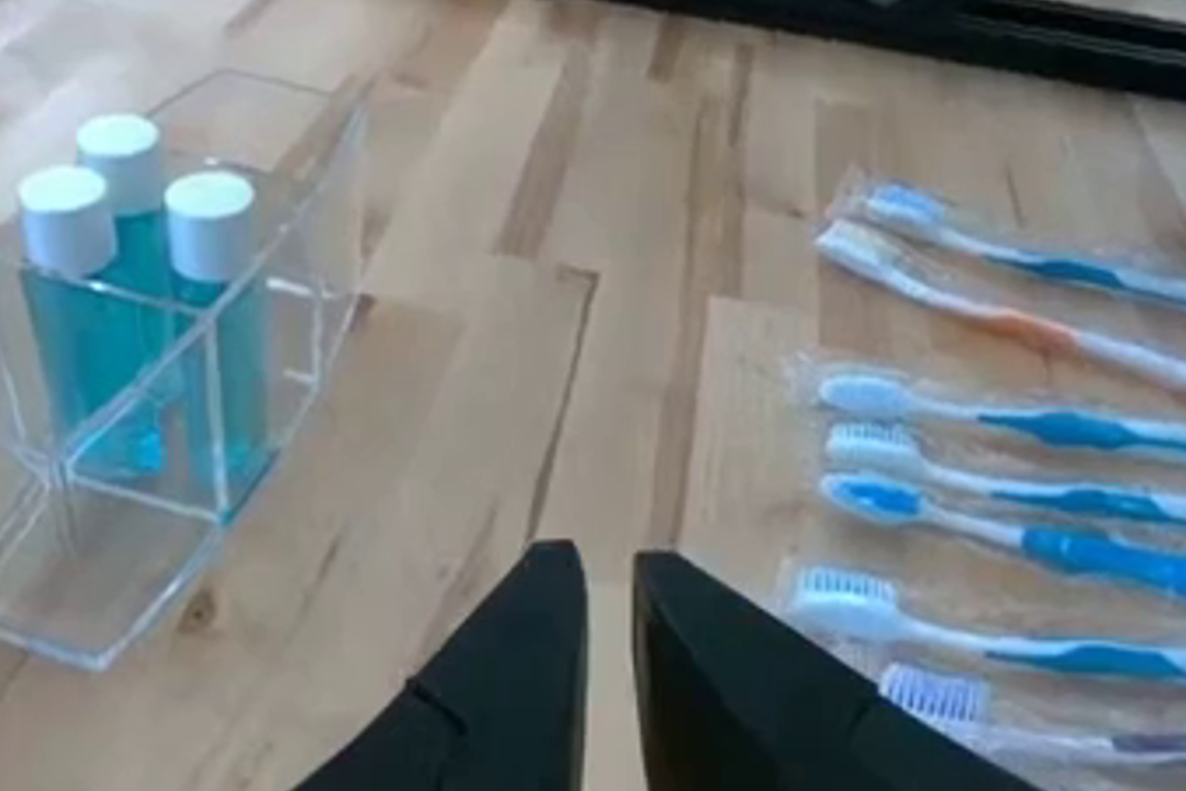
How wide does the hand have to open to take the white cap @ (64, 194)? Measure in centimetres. 2.4 cm
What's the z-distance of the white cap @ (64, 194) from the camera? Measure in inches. 11.8 in
